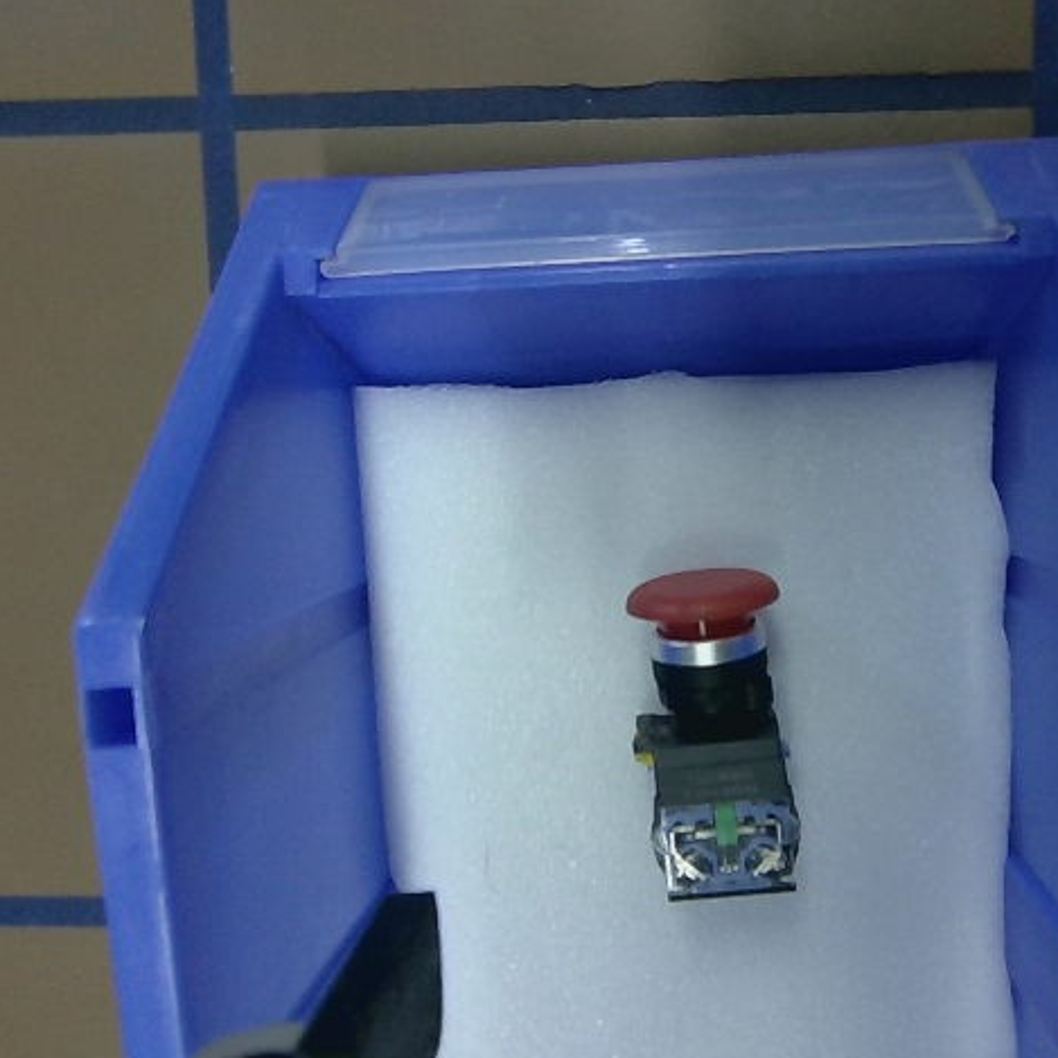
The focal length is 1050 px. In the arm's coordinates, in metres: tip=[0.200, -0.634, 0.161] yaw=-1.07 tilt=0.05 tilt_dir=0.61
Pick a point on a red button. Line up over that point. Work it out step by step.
Red button: pixel (693, 605)
Spot straight below the gripper: (743, 747)
Error right in the picture ~ -0.012 m
Error up in the picture ~ 0.036 m
Picture right, in the arm's axes = (cos(yaw), sin(yaw)) = (cos(-1.07), sin(-1.07)) = (0.480, -0.877)
Picture up, in the arm's axes = (-sin(yaw), cos(yaw)) = (0.877, 0.480)
Move = error right * picture right + error up * picture up = -0.012 * (0.480, -0.877) + 0.036 * (0.877, 0.480) = (0.026, 0.028) m
Goal = tip + move = (0.200, -0.634) + (0.026, 0.028) = (0.226, -0.606) m
Length of the move = sqrt(0.026**2 + 0.028**2) = 0.038 m
Lined up before the move (within 0.02 m)? 0.038 >= 0.02, so no
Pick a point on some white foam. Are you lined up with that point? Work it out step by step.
White foam: pixel (524, 508)
Spot straight below the gripper: (743, 747)
Error right in the picture ~ -0.058 m
Error up in the picture ~ 0.059 m
Picture right, in the arm's axes = (cos(yaw), sin(yaw)) = (cos(-1.07), sin(-1.07)) = (0.480, -0.877)
Picture up, in the arm's axes = (-sin(yaw), cos(yaw)) = (0.877, 0.480)
Move = error right * picture right + error up * picture up = -0.058 * (0.480, -0.877) + 0.059 * (0.877, 0.480) = (0.024, 0.079) m
Goal = tip + move = (0.200, -0.634) + (0.024, 0.079) = (0.224, -0.555) m
Length of the move = sqrt(0.024**2 + 0.079**2) = 0.083 m
Lined up (within 0.02 m)? 0.083 >= 0.02, so no
